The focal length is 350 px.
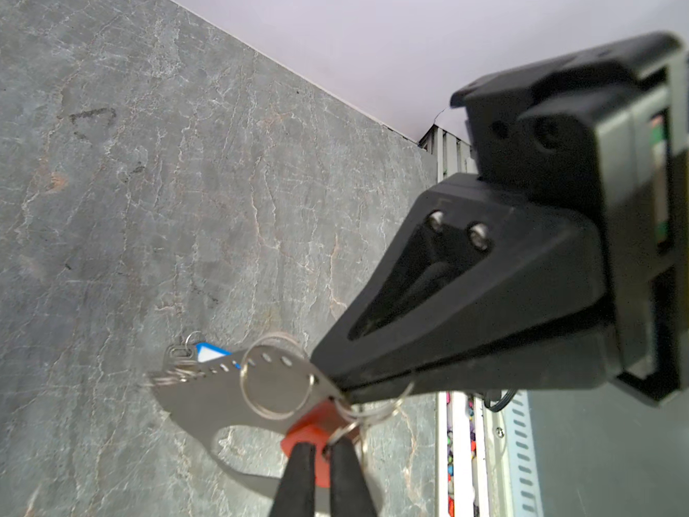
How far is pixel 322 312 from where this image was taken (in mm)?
349

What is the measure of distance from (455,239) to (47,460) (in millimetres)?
270

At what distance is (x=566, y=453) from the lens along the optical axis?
0.423 meters

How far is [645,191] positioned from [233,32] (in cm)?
57.5

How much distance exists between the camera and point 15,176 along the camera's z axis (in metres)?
0.265

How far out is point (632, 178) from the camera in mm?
87

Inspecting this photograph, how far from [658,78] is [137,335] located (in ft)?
0.997

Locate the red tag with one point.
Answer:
(305,436)

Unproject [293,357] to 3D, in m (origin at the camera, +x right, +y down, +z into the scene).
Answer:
(-0.015, 0.027, 0.102)

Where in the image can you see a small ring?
[342,433]

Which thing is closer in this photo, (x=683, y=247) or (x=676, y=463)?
(x=683, y=247)

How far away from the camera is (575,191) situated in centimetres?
9.1

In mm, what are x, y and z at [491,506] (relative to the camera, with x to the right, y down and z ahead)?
(139, 223, 347)

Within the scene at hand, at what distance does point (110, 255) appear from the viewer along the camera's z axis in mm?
274

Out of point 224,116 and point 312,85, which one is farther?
point 312,85

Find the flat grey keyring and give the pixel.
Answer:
[210,406]

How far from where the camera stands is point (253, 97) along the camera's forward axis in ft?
1.442

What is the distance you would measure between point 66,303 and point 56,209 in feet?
0.261

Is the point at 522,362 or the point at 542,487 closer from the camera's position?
the point at 522,362

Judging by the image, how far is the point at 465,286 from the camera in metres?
0.096
